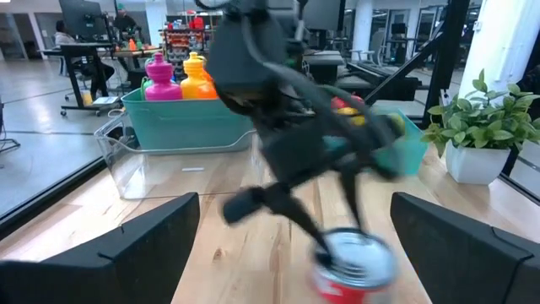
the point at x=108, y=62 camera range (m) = 4.42
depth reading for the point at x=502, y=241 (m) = 0.07
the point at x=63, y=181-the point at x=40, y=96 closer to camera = point at x=63, y=181
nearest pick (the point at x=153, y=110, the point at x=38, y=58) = point at x=153, y=110
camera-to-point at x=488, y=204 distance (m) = 0.40
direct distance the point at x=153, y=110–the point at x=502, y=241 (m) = 0.55
